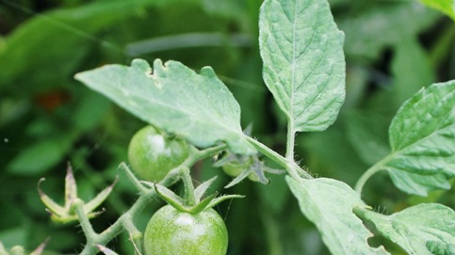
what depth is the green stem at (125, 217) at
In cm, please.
That's 30.2 centimeters.

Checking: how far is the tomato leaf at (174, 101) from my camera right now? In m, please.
0.281 meters, roughly.

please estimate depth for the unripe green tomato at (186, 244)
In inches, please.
Close to 11.7 inches.

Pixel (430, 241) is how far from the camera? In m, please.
Roughly 0.301 meters.

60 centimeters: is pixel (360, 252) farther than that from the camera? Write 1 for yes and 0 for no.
0

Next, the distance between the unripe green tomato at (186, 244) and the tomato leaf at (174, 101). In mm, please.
approx 41 millimeters

